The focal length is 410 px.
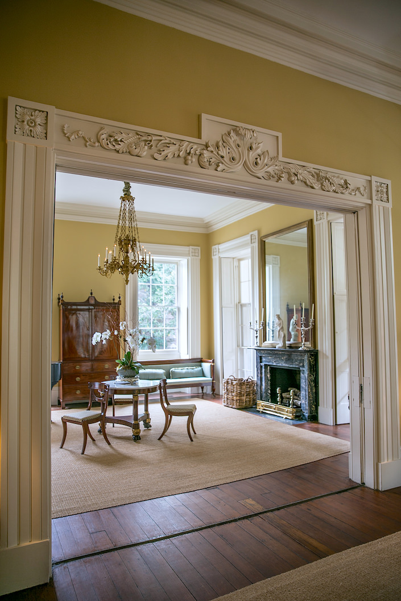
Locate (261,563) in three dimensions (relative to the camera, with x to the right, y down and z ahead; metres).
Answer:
(0.37, 1.57, 2.42)

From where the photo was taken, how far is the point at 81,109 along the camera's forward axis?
2.54 metres

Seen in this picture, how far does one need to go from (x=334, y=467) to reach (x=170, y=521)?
1.88 metres

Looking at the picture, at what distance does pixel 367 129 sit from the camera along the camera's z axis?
3.77m

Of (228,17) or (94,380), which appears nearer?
(228,17)

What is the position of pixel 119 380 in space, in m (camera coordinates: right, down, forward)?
(-1.07, 1.06, 5.36)

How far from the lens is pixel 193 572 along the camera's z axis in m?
2.33

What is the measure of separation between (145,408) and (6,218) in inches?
152

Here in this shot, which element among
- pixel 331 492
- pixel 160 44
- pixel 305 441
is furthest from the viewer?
pixel 305 441

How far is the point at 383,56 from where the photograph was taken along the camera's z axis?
3604mm

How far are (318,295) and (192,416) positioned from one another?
2.59 meters

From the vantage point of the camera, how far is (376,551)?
2516 millimetres

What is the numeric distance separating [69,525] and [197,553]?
3.28ft

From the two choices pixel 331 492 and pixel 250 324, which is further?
pixel 250 324

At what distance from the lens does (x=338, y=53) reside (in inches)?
136

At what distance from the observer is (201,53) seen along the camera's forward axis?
2.99 m

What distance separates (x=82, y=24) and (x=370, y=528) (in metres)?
3.86

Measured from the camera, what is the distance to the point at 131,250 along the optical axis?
5.86 m

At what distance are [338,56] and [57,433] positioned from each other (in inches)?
209

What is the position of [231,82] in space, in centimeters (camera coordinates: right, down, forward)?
(23, -167, 309)

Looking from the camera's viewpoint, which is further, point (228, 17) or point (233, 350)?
point (233, 350)

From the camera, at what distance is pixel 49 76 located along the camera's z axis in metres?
2.46

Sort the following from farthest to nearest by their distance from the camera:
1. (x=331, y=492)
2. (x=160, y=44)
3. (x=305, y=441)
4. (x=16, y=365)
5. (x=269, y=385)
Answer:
1. (x=269, y=385)
2. (x=305, y=441)
3. (x=331, y=492)
4. (x=160, y=44)
5. (x=16, y=365)
